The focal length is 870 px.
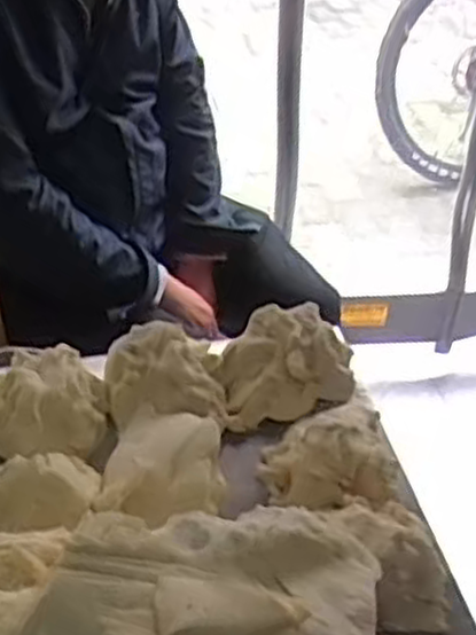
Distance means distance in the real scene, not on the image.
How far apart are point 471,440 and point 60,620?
6.747 ft

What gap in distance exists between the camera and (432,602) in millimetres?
675

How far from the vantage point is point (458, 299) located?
198.4cm

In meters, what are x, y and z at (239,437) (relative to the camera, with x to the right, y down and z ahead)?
(0.001, 0.116, 0.840)

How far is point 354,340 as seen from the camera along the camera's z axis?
208.2cm

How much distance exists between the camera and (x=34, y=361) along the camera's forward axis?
0.844 meters

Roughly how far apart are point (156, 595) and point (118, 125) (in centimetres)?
88.4

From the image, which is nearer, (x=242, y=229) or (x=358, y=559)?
(x=358, y=559)

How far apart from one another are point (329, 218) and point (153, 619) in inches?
97.93

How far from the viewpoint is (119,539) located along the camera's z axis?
52.8 cm

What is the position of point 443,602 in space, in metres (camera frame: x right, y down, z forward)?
(0.168, 0.231, 0.681)

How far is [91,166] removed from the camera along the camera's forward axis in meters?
1.235

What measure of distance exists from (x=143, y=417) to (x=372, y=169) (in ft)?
7.212

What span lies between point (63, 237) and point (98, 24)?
0.904 feet

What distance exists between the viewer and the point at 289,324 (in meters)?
0.877

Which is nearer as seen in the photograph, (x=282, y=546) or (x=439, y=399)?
(x=282, y=546)

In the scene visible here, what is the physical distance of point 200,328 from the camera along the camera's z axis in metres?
1.346

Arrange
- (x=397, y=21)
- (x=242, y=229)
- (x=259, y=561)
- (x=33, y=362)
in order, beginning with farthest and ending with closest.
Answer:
(x=397, y=21)
(x=242, y=229)
(x=33, y=362)
(x=259, y=561)

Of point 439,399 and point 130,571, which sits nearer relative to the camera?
point 130,571

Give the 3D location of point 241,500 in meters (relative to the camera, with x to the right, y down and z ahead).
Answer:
(0.003, 0.169, 0.791)

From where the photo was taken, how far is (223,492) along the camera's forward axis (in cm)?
76.4

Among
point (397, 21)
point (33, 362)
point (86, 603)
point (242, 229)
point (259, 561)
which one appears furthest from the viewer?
point (397, 21)

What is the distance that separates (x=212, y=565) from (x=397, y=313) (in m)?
1.547
